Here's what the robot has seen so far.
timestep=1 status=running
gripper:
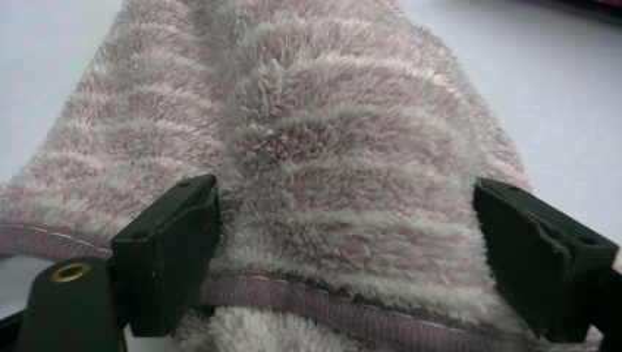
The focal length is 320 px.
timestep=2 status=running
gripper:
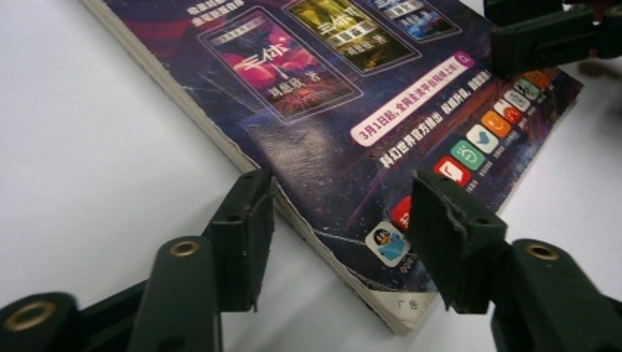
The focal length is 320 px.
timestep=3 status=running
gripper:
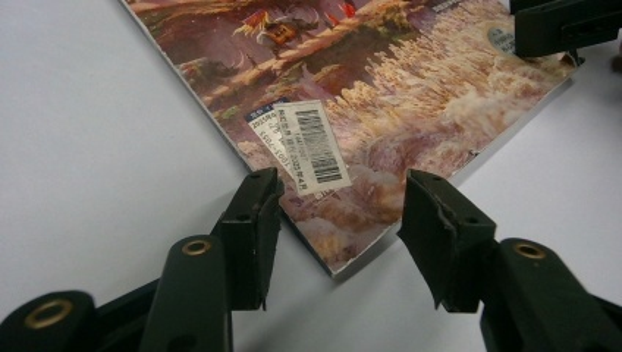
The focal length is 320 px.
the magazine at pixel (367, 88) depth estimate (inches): 5.5
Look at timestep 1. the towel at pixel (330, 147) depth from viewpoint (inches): 3.2
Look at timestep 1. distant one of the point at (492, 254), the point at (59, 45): point at (59, 45)
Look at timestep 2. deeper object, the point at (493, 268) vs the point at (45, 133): point at (45, 133)
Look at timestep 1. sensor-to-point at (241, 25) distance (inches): 4.0
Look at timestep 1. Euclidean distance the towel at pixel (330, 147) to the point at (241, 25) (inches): 2.0
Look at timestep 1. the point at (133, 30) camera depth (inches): 5.0
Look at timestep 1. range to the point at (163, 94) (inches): 4.4
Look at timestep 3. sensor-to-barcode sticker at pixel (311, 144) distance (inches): 4.8
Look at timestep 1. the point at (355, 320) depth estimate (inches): 2.9
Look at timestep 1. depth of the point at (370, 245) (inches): 2.9
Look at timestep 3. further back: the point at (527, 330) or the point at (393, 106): point at (393, 106)
